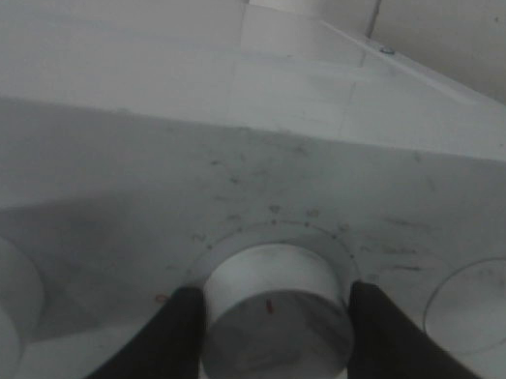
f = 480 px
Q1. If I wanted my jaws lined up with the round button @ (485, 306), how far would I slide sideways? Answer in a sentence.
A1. The TCP must translate sideways to align with the round button @ (485, 306), by 6.2 centimeters to the right.

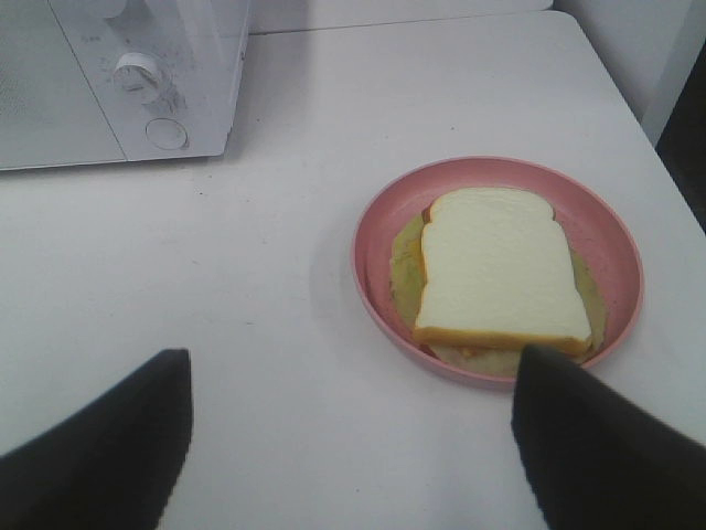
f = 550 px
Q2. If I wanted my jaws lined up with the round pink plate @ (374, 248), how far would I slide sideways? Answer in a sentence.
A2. The TCP must translate sideways to align with the round pink plate @ (374, 248), by 2.4 centimeters to the right.

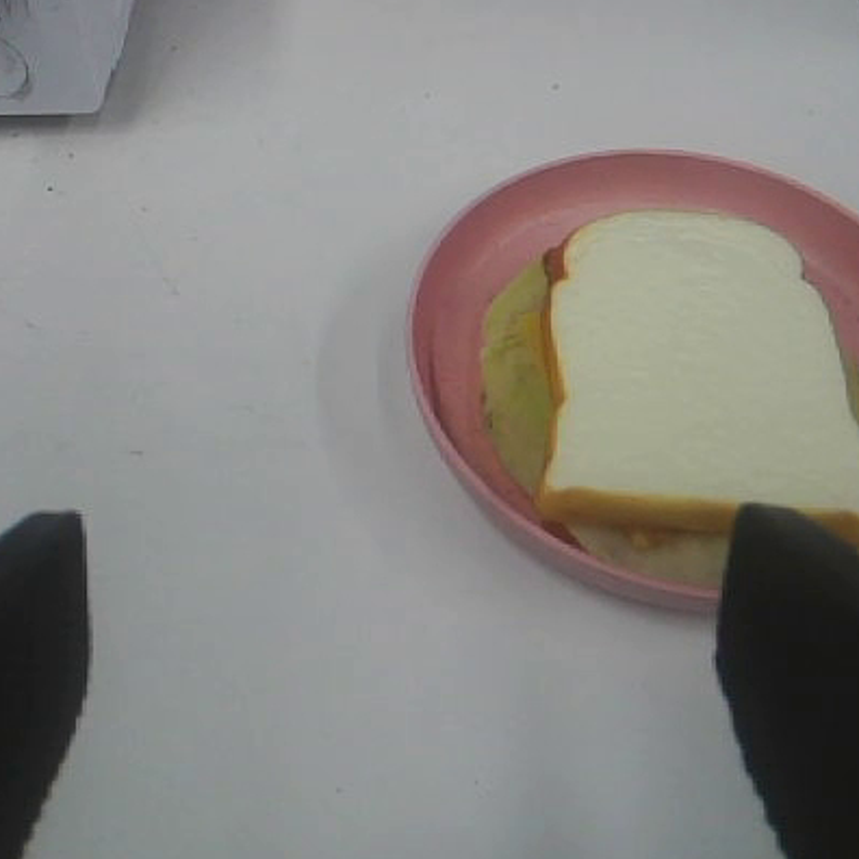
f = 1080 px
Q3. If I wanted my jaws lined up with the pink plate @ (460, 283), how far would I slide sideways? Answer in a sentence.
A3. The TCP must translate sideways to align with the pink plate @ (460, 283), by 2.9 centimeters to the right.

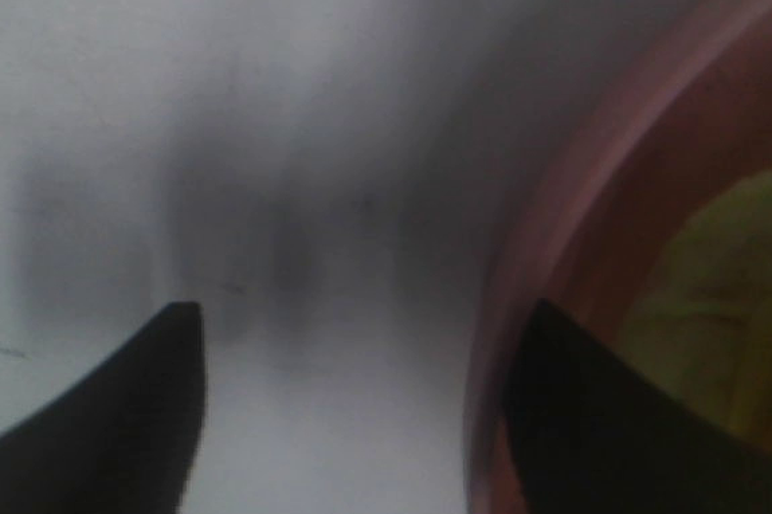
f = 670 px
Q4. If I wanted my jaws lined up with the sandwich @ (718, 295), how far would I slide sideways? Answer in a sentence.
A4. The TCP must translate sideways to align with the sandwich @ (718, 295), by 6.1 centimeters to the right.

